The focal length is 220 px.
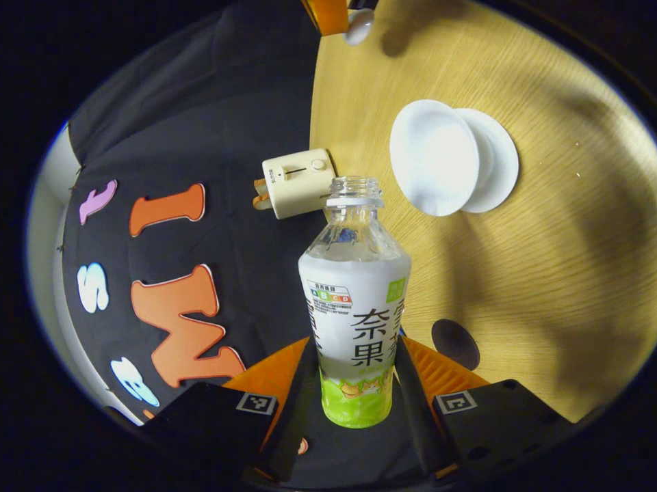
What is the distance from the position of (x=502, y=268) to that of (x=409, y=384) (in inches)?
6.75

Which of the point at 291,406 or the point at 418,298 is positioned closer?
the point at 291,406

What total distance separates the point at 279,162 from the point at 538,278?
1.839ft

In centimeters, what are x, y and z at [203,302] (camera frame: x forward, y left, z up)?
(54.2, 36.7, -18.0)

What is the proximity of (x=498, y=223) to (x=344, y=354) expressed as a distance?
0.617 feet

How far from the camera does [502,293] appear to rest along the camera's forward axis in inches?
6.89

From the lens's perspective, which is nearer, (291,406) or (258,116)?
(291,406)

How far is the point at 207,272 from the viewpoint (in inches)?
22.87

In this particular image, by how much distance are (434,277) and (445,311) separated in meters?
0.067

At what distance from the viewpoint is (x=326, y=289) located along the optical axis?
0.094m

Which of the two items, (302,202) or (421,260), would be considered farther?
(302,202)

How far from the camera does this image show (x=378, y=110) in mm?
266

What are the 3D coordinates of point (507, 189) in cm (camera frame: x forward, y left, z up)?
(13.1, -14.7, 5.6)

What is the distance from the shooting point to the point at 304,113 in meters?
0.782

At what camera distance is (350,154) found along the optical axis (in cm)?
42.5

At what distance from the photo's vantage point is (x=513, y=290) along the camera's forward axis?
159 mm

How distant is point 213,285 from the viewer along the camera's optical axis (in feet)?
1.872

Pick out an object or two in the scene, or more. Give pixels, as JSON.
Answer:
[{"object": "teacup", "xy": [435, 156]}, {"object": "white saucer", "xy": [496, 163]}, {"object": "water bottle", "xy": [354, 286]}]
